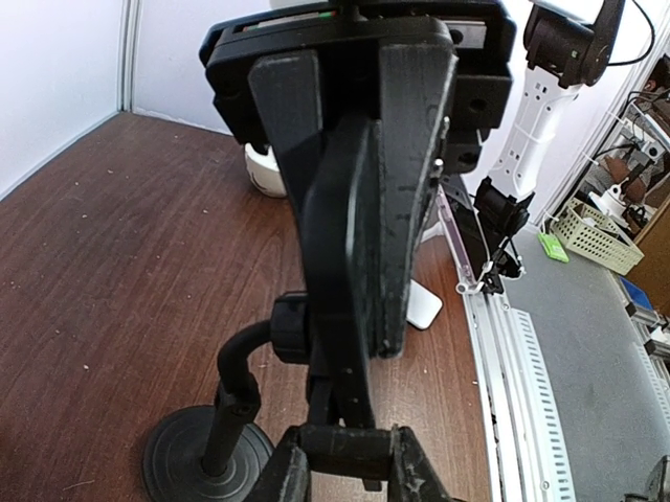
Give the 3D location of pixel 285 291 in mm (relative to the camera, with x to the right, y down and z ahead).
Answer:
(-68, 34, 405)

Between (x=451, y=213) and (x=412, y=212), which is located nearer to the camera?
(x=412, y=212)

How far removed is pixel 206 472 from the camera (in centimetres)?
21.8

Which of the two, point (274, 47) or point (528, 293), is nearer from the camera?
point (274, 47)

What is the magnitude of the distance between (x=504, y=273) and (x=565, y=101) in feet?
1.03

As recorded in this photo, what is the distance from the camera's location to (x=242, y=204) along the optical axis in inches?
19.47

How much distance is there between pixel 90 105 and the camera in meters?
0.52

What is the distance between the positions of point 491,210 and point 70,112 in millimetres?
752

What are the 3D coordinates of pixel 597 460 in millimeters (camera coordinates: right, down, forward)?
(338, 266, 335)

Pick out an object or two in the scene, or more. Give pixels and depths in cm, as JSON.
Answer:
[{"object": "phone", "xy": [345, 230], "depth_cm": 5.0}]

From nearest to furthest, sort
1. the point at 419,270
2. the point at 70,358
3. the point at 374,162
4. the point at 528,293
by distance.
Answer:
the point at 374,162
the point at 70,358
the point at 419,270
the point at 528,293

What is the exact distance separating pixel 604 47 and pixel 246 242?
0.48 meters

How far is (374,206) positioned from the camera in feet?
0.24

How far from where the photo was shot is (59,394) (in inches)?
8.97

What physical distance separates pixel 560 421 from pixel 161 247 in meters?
0.56

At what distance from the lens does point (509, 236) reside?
512mm

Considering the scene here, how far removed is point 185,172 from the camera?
511 millimetres

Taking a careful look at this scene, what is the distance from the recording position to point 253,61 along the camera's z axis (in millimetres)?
85
